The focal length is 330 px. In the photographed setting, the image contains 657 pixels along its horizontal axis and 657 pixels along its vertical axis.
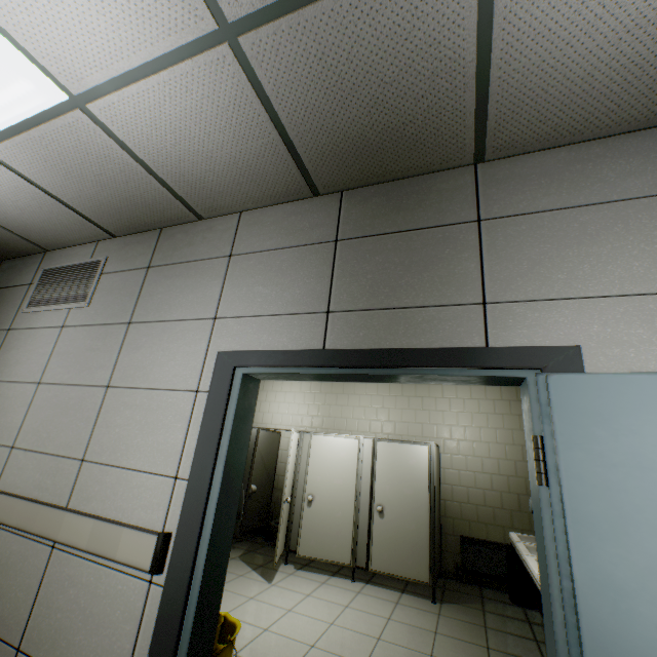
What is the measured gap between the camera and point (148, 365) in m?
2.26

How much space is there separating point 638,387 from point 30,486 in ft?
11.3

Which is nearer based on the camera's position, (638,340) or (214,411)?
(638,340)

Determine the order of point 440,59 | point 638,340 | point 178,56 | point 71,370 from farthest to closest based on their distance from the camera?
point 71,370 → point 178,56 → point 440,59 → point 638,340

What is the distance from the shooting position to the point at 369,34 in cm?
135

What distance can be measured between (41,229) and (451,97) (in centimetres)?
350

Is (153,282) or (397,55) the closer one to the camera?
(397,55)

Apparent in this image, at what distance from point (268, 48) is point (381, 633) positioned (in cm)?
481

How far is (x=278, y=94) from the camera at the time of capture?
162cm

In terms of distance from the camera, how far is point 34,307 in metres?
3.06

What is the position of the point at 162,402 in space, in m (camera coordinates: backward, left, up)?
(-2.09, 1.06, -0.47)

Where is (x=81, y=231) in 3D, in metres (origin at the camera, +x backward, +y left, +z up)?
(-2.95, 2.22, 0.87)

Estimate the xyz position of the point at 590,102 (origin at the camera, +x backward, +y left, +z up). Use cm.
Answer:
(-150, -120, 104)

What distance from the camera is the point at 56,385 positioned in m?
2.54

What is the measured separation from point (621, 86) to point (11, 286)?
501cm

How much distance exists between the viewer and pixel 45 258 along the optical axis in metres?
3.37

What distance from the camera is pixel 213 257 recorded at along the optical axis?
7.97 feet

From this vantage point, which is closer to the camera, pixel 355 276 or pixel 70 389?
pixel 355 276

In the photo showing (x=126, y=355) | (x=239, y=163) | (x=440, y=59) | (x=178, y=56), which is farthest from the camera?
(x=126, y=355)

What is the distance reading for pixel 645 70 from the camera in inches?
53.8

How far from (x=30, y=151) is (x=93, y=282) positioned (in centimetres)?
104

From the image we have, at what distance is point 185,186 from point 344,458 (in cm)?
445

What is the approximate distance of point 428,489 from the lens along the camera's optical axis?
471cm
